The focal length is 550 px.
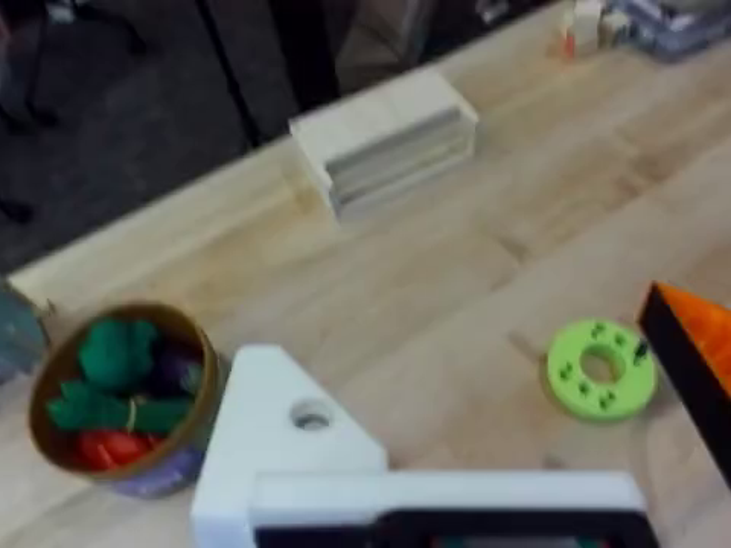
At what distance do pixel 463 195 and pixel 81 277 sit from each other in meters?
0.424

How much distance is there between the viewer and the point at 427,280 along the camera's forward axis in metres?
0.555

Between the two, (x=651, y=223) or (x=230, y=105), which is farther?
(x=230, y=105)

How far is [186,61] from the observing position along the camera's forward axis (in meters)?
2.293

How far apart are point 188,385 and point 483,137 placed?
1.396ft

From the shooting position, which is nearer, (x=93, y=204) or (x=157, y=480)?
(x=157, y=480)

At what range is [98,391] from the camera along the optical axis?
1.390ft

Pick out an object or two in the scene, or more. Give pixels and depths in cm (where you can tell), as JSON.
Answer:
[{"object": "bucket", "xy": [124, 399], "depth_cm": 44.3}, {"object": "green ring-shaped disc", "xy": [602, 367]}, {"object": "bare white holder", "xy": [290, 434]}, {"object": "pale stacked box", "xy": [389, 136], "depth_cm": 59.6}]

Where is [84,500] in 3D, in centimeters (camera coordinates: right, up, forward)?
(-23.9, -19.3, 47.9)

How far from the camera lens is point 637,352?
0.466 meters

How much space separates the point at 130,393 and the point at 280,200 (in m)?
0.277

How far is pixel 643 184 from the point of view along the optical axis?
0.586 metres

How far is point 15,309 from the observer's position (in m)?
0.541

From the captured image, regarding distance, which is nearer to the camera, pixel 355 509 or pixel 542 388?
pixel 355 509

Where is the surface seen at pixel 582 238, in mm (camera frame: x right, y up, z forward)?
(222, 37, 560)

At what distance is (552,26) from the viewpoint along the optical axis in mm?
746

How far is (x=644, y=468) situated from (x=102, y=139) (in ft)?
7.057

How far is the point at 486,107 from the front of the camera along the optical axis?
26.72 inches
